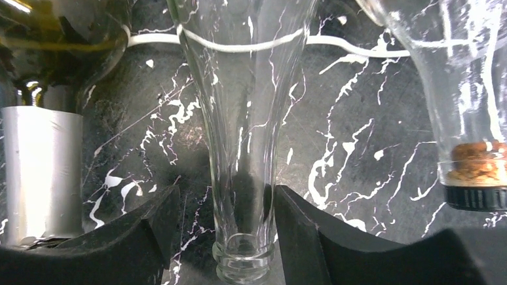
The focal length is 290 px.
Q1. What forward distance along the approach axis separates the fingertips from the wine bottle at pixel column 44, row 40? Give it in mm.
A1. 22 mm

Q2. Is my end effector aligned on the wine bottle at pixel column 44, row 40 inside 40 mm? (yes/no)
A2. no

